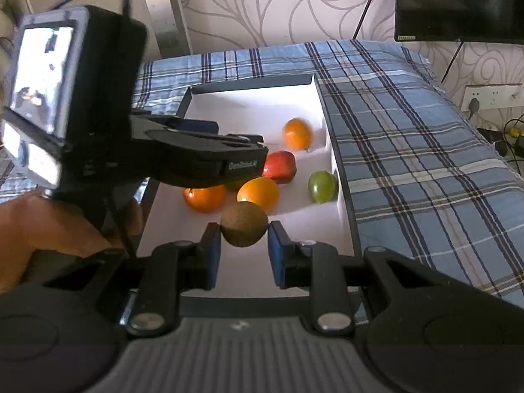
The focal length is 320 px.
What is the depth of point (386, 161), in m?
0.316
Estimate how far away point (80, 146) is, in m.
0.119
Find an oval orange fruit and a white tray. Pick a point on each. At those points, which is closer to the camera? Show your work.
Oval orange fruit: pixel (261, 191), depth: about 27.0 cm
White tray: pixel (261, 109), depth: about 41.5 cm
Comparison: 27.0 < 41.5
Closer to the camera: oval orange fruit
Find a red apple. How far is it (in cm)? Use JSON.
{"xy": [280, 164], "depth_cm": 29.1}
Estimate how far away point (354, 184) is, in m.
0.296
